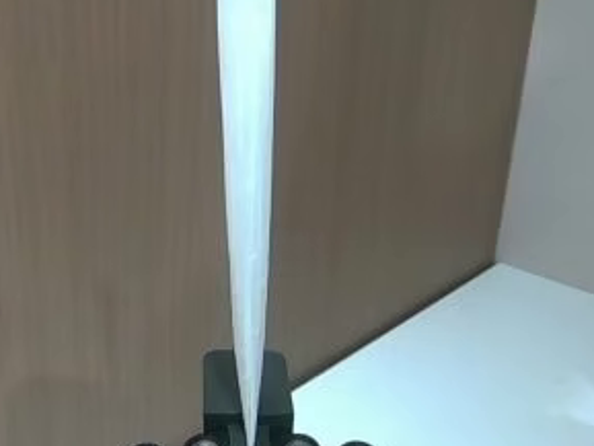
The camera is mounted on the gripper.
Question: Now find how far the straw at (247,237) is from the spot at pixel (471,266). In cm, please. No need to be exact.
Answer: 67 centimeters.

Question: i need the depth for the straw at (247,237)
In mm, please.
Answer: 149 millimeters.

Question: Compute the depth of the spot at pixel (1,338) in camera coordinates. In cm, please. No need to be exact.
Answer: 38 centimeters.

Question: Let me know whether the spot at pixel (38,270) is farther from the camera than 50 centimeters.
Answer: No.

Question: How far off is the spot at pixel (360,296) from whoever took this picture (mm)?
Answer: 645 millimeters.

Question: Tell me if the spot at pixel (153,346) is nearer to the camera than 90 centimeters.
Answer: Yes.

